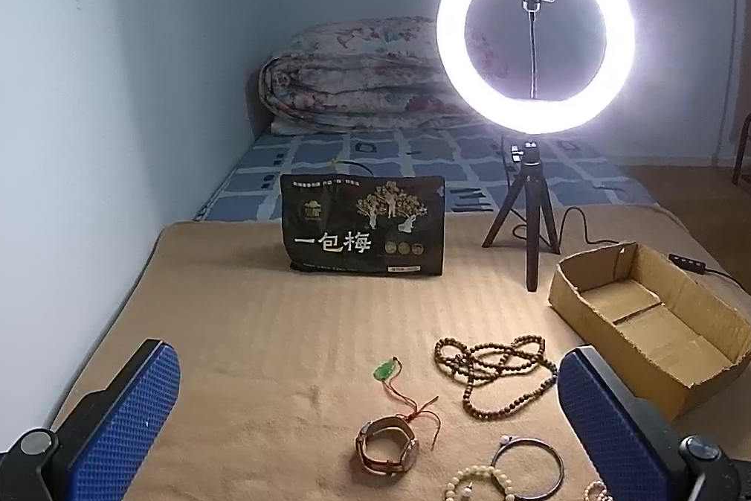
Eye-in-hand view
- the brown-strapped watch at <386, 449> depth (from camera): 40 centimeters.
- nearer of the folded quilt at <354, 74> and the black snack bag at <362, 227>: The black snack bag.
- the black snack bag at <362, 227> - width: 15 centimeters.
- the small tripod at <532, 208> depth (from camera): 62 centimeters.
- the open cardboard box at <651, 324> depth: 51 centimeters.
